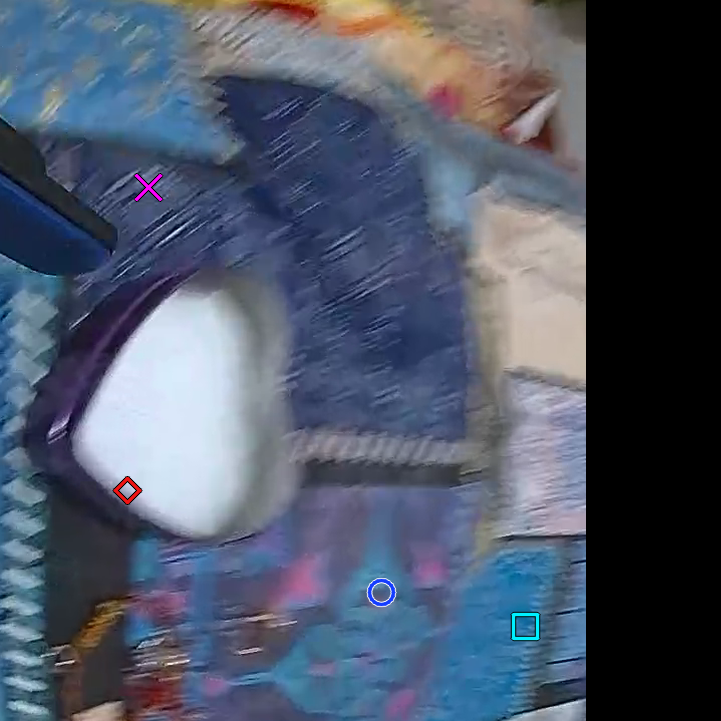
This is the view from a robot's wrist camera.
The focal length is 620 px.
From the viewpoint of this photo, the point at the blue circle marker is 302 millimetres away.
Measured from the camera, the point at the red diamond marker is 180 millimetres away.
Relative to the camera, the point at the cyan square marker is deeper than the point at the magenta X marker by 372 millimetres.
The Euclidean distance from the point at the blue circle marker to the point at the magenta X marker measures 226 millimetres.
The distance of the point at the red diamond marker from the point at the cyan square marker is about 580 millimetres.
